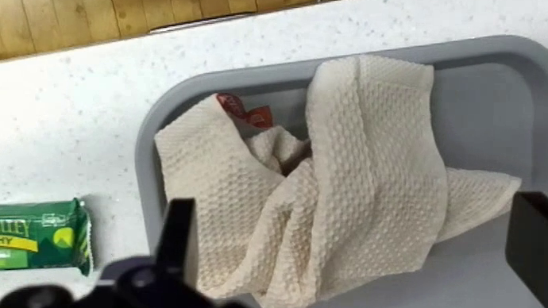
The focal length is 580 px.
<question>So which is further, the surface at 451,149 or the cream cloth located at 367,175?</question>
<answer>Depth comparison of the surface at 451,149 and the cream cloth located at 367,175: the farther is the surface at 451,149.</answer>
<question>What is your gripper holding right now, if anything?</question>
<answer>Nothing</answer>
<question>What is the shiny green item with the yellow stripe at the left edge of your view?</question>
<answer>It is a packaged snack in a green wrapper, probably a granola bar.</answer>
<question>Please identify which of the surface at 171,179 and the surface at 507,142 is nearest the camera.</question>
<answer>Of the surface at 171,179 and the surface at 507,142, nearest the camera position is the surface at 171,179.</answer>
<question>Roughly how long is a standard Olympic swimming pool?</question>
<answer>50 metres</answer>
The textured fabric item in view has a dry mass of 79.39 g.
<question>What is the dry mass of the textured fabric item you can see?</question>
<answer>79.39 g</answer>
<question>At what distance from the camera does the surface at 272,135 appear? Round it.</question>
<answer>The distance from the camera to the surface at 272,135 is 13 inches.</answer>
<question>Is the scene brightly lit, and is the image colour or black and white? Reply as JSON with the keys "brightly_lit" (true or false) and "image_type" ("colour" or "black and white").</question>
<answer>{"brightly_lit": true, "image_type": "colour"}</answer>
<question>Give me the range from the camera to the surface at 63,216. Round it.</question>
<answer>The surface at 63,216 lies at roughly 15 inches from the camera.</answer>
